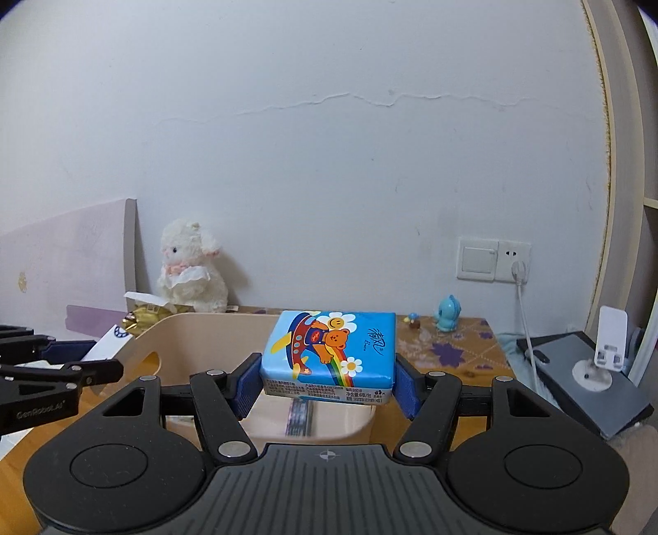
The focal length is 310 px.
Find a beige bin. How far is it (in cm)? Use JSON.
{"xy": [190, 344], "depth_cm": 42.4}
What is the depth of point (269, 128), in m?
0.57
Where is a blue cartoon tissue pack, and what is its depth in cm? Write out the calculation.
Position in the image: (330, 355)
Opposite edges: (263, 354), (394, 359)
Size in the image = sqrt((394 - 263)**2 + (359 - 354)**2) = 131 px
Actual size ~ 5.7 cm
Depth = focal length * actual size / size in the image = 310 * 5.7 / 131 = 13.5 cm
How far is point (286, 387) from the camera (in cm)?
12.6
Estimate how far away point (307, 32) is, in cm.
48.3
